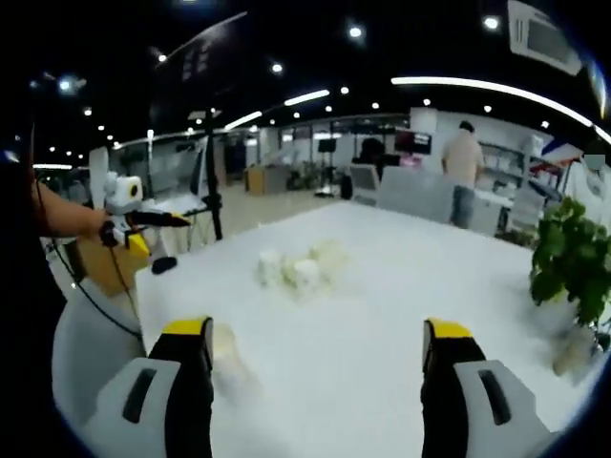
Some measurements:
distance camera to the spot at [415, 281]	48.2 cm
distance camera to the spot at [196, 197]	66.4 cm
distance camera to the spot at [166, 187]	486.5 cm
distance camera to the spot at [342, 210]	112.2 cm
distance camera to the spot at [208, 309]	37.5 cm
